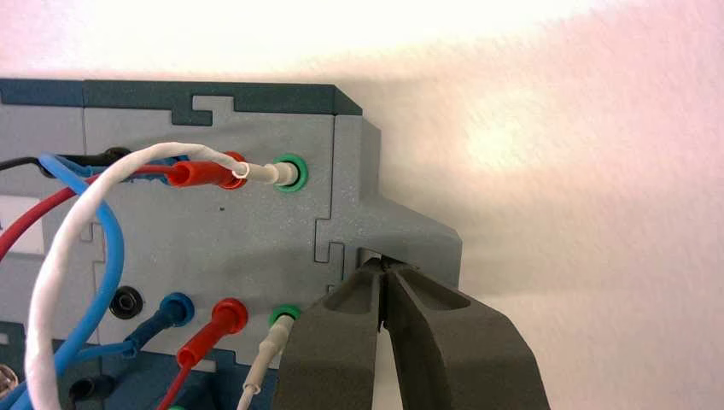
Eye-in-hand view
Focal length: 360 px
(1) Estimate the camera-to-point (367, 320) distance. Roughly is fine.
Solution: ~8 cm
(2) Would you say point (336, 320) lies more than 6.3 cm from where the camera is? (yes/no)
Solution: yes
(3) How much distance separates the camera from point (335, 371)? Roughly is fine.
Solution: ~7 cm
